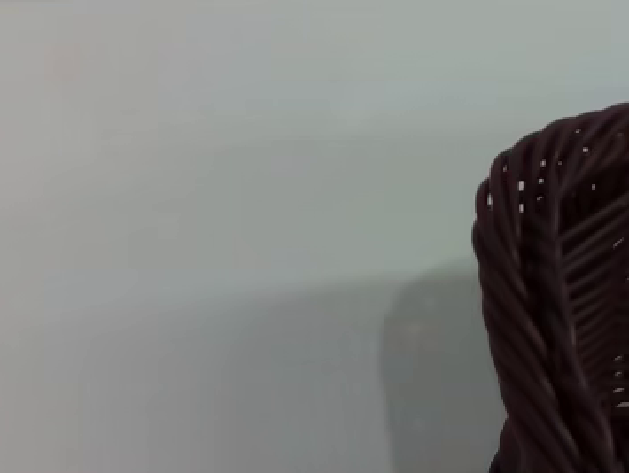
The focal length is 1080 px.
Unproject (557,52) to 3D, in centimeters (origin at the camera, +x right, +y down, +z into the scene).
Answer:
(10.2, -7.7, 44.9)

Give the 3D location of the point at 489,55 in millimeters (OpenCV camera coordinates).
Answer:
(73, -75, 447)

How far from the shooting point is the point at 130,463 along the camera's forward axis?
33.2 cm

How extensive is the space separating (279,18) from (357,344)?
166 mm

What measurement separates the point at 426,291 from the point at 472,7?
154 millimetres

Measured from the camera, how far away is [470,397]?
13.75 inches

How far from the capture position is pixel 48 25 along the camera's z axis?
0.450 m

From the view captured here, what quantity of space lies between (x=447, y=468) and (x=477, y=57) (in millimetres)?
187

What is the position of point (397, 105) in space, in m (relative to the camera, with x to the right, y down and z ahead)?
(0.033, -0.052, 0.427)

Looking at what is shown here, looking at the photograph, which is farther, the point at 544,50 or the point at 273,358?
the point at 544,50

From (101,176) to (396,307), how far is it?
0.391ft

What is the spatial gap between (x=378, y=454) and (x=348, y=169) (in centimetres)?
11.7

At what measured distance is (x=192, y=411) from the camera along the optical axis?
1.119ft

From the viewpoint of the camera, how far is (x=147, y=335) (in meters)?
0.357

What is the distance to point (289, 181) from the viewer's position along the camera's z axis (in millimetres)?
401

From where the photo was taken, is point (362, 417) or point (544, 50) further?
point (544, 50)

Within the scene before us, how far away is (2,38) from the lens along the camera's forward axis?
0.444m

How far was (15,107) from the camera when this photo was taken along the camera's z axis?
0.420 m

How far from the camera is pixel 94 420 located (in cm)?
33.9

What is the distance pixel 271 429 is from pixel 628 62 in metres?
0.222
